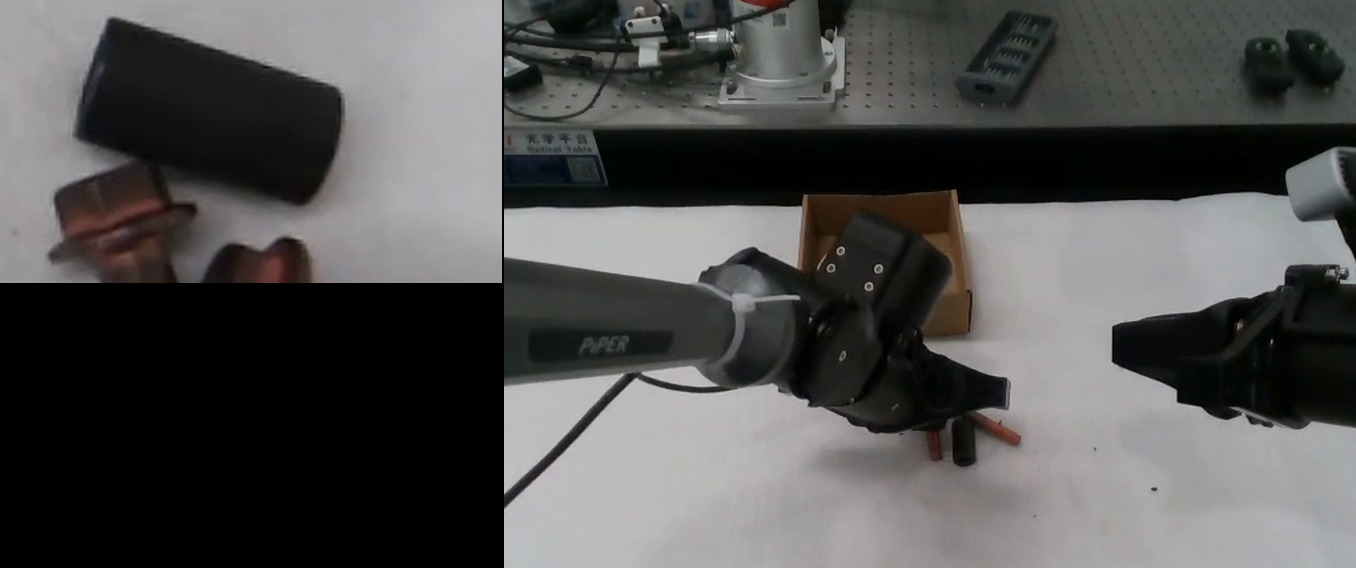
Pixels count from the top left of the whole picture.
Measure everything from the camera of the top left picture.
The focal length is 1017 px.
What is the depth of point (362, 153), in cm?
15.5
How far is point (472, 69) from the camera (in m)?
0.161
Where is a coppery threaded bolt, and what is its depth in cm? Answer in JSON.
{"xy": [124, 221], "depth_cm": 13.5}
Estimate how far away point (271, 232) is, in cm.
15.0
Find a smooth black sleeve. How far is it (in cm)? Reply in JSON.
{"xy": [207, 110], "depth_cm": 13.8}
